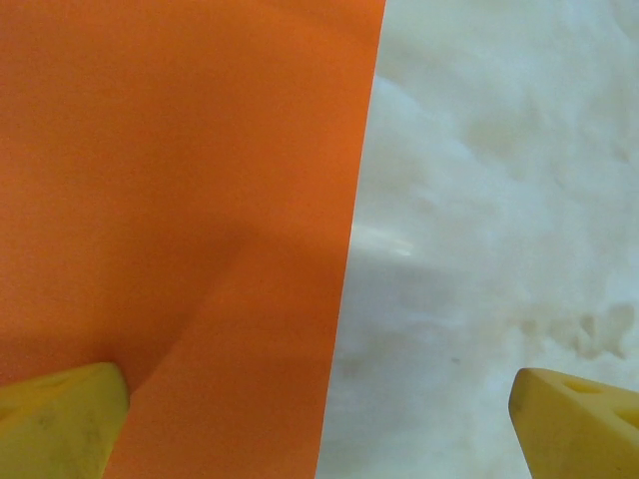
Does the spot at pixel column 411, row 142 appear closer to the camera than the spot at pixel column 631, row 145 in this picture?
Yes.
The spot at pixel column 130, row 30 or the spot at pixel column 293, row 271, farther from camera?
The spot at pixel column 293, row 271.
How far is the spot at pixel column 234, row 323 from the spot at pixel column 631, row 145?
6.5 inches.
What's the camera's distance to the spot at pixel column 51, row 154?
3.1 inches.
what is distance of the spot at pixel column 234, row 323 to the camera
4.0 inches.
